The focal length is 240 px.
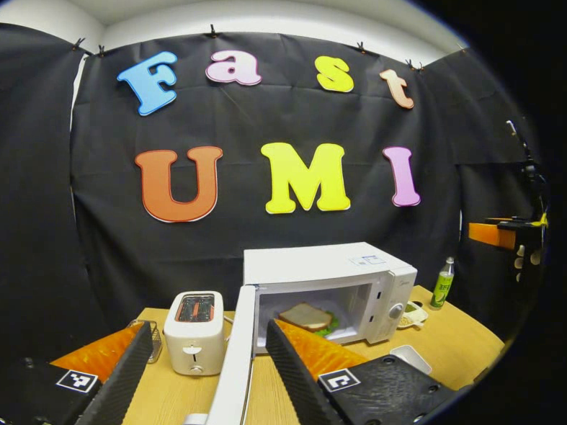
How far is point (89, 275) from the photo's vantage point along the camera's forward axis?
21.87 inches

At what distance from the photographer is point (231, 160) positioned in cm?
74.5

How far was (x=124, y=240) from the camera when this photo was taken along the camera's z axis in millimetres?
614

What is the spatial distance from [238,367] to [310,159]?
766mm

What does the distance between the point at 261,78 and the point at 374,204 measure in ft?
2.299

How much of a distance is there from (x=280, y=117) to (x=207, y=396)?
3.145 ft

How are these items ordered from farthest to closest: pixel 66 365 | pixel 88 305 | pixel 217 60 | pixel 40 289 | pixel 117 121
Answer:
pixel 217 60
pixel 117 121
pixel 88 305
pixel 40 289
pixel 66 365

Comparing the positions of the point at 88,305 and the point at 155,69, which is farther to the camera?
the point at 155,69

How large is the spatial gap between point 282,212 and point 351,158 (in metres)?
0.376

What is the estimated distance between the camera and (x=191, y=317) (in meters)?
0.383

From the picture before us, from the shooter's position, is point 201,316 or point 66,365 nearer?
point 66,365

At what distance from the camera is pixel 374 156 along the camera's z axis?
2.911 ft

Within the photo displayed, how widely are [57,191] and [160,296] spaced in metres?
0.555

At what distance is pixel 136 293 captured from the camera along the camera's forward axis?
640 mm

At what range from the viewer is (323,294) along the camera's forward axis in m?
0.645

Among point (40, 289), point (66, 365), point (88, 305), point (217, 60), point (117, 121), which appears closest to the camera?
point (66, 365)

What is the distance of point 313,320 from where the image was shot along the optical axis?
501 millimetres

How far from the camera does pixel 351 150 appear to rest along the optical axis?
0.868 meters

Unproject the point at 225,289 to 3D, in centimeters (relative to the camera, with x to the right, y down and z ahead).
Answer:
(-18.7, 29.5, 71.9)

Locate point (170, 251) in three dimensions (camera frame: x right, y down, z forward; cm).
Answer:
(-36.2, 14.2, 66.8)

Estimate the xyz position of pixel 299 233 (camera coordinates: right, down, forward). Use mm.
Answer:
(58, 83, 811)

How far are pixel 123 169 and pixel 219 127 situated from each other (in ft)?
1.224

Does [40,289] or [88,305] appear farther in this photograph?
[88,305]
